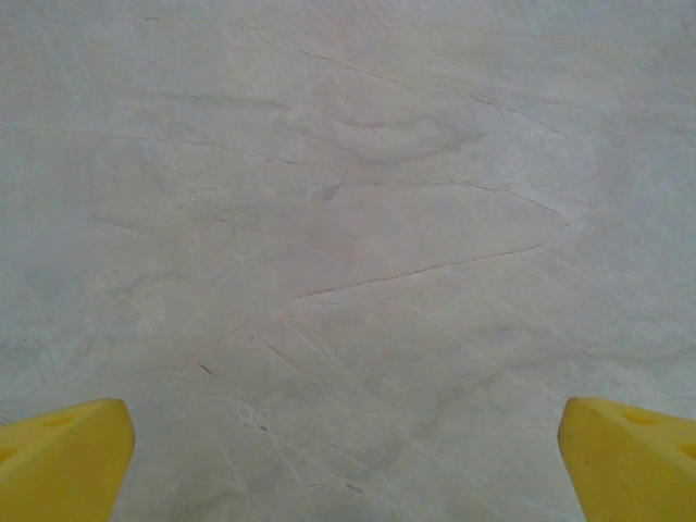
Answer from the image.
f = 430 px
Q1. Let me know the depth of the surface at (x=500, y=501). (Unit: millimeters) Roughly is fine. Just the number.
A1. 122

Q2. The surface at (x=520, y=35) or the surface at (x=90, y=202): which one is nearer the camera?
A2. surface at (x=90, y=202)

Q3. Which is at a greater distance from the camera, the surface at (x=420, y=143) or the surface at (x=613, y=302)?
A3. surface at (x=420, y=143)

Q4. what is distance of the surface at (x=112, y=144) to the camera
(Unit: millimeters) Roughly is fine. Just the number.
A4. 197

